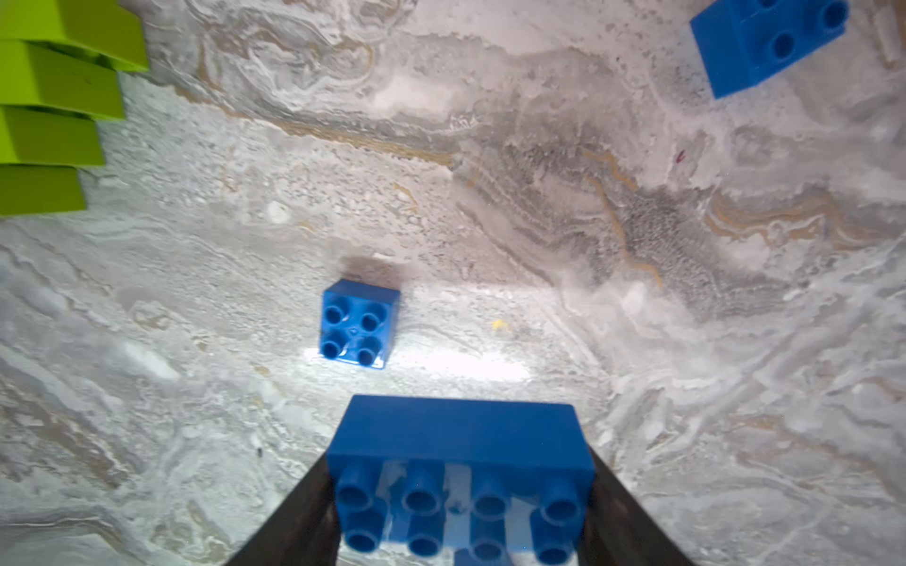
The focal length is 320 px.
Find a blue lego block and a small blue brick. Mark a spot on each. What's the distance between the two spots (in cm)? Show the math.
Blue lego block: pixel (470, 476), depth ≈ 7.5 cm
Small blue brick: pixel (360, 309), depth ≈ 14.2 cm
Gap in the image plane ≈ 5.5 cm
Depth gap = 14.2 - 7.5 = 6.7 cm
Straight-line distance = √(gap in the image plane² + depth gap²) = √(5.5² + 6.7²) = 8.7 cm
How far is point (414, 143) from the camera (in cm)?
14.3
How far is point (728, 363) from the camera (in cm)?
16.1
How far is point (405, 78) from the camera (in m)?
0.137
